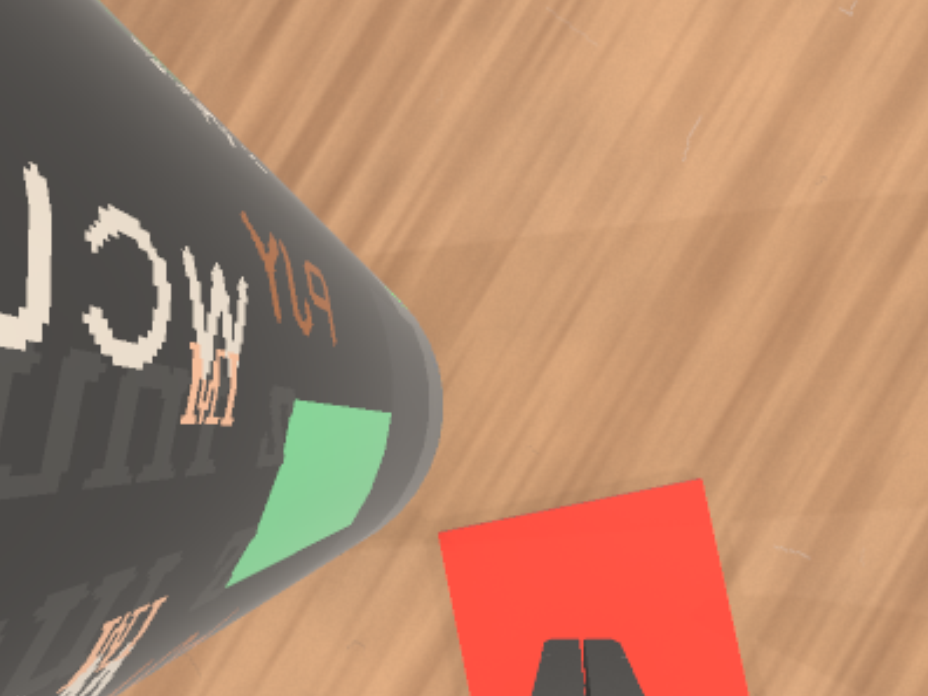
1. Is the can positioned less than 5 cm from the arm's fingertips? Yes or no?
No
2. Q: fingertip offset to the surface at column 779, row 460 in gripper frame? Tell me briefly.
Approximately 4.6 cm right, 1.8 cm up and 3.6 cm forward.
3. What's the hand-relative offset to the surface at column 212, row 45? Tell me briefly.
Roughly 8.4 cm left, 9.8 cm up and 8.8 cm forward.
4. Along the approach vector, what's the offset from the TCP to the tile? Tell me briefly.
About 1.8 cm, forward only.
